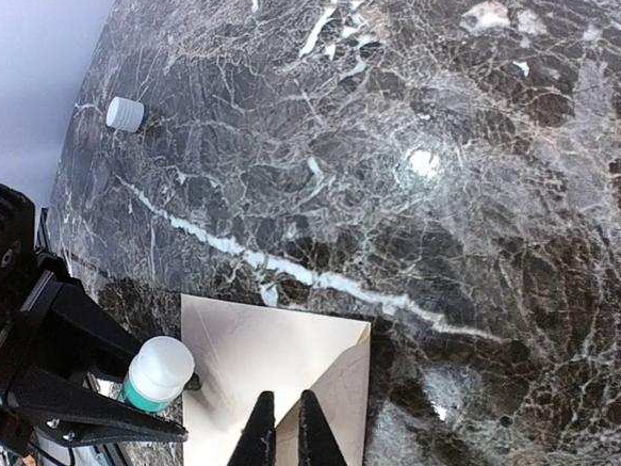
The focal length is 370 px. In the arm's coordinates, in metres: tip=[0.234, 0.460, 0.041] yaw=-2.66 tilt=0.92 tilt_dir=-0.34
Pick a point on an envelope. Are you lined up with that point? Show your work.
Envelope: at (250, 351)
Spot straight below the gripper: (338, 385)
Error right in the picture ≈ -0.046 m
Error up in the picture ≈ 0.006 m
Picture right, in the arm's axes = (cos(yaw), sin(yaw)) = (cos(-2.66), sin(-2.66)) = (-0.886, -0.463)
Picture up, in the arm's axes = (-sin(yaw), cos(yaw)) = (0.463, -0.886)
Move = error right × picture right + error up × picture up = -0.046 × (-0.886, -0.463) + 0.006 × (0.463, -0.886) = (0.044, 0.016) m
New position = tip + move = (0.234, 0.460) + (0.044, 0.016) = (0.278, 0.476) m
Distance to move = √(0.044² + 0.016²) = 0.047 m
Lined up (within 0.02 m)? 0.047 ≥ 0.02, so no
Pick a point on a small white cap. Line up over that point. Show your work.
Small white cap: at (126, 112)
Spot straight below the gripper: (338, 385)
Error right in the picture ≈ -0.169 m
Error up in the picture ≈ 0.155 m
Picture right, in the arm's axes = (cos(yaw), sin(yaw)) = (cos(-2.66), sin(-2.66)) = (-0.886, -0.463)
Picture up, in the arm's axes = (-sin(yaw), cos(yaw)) = (0.463, -0.886)
Move = error right × picture right + error up × picture up = -0.169 × (-0.886, -0.463) + 0.155 × (0.463, -0.886) = (0.221, -0.059) m
New position = tip + move = (0.234, 0.460) + (0.221, -0.059) = (0.455, 0.401) m
Distance to move = √(0.221² + (-0.059)²) = 0.229 m
Already lined up (within 0.02 m)? 0.229 ≥ 0.02, so no
